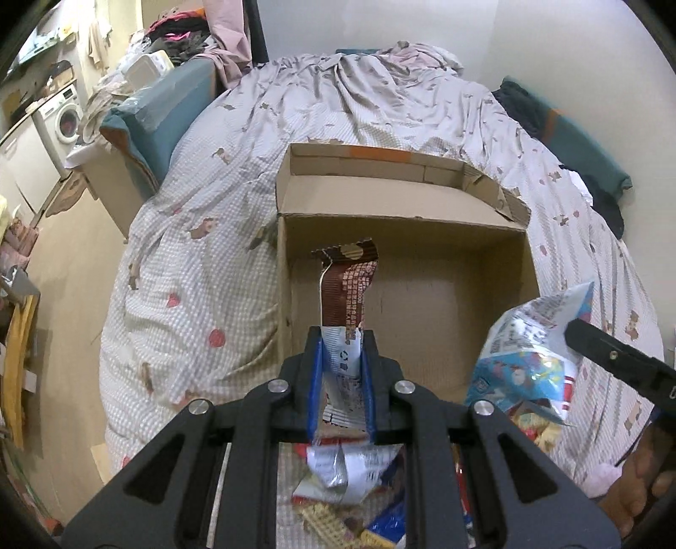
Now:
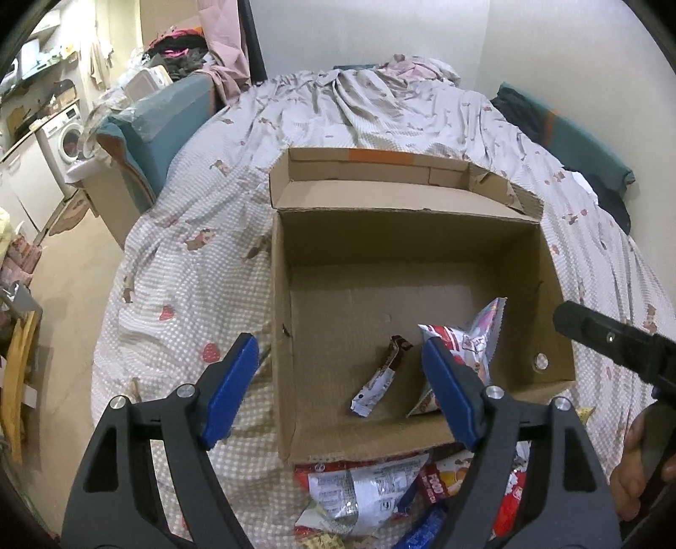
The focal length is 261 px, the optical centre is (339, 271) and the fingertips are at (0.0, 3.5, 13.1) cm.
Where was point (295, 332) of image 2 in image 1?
[295, 321]
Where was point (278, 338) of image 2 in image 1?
[283, 329]
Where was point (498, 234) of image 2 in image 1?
[485, 238]
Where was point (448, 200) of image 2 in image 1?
[440, 203]
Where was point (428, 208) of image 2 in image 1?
[419, 216]
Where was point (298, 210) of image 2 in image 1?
[301, 215]
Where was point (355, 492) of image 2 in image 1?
[345, 464]
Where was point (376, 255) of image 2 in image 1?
[370, 252]
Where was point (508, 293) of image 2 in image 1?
[490, 291]
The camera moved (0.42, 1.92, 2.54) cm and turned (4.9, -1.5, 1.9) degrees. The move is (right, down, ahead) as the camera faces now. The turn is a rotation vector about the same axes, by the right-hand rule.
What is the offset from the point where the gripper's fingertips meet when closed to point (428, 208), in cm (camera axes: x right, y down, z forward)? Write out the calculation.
Same point in image 1: (419, 216)
Lens distortion: small
With the camera's turn undone = (419, 216) rotated by (-4.9, 1.5, -1.9) degrees = (424, 236)
Parallax in y = 236 - 208 = 28 px
Pixels from centre = 236 - 271 = -35 px
Depth = (focal length · move down - pixels from centre · move ahead) / parallax = (261 · 1.92 - (-35) · 2.54) / 28 = (501.12 - (-88.9)) / 28 = 590.02 / 28 = 21.1 cm
Right of the camera ≈ 7.6 cm
Down from the camera ≈ -5.4 cm
From the fingertips = (right, down, depth) - fingertips = (7.6, -5.4, 21.1) - (0.0, 3.5, 13.1) = (7.6, -8.9, 8.0) cm
Between the fingers? no
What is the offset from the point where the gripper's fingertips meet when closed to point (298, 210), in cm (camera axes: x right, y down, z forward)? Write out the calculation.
Same point in image 1: (301, 215)
Lens distortion: small
With the camera's turn undone = (301, 215) rotated by (-4.9, 1.5, -1.9) degrees = (307, 239)
Parallax in y = 239 - 210 = 29 px
Pixels from centre = 239 - 271 = -32 px
Depth = (focal length · move down - pixels from centre · move ahead) / parallax = (261 · 1.92 - (-32) · 2.54) / 29 = (501.12 - (-81.28)) / 29 = 582.4 / 29 = 20.1 cm
Right of the camera ≈ -3.3 cm
Down from the camera ≈ -4.8 cm
From the fingertips = (right, down, depth) - fingertips = (-3.3, -4.8, 20.1) - (0.0, 3.5, 13.1) = (-3.3, -8.3, 7.0) cm
Between the fingers? no
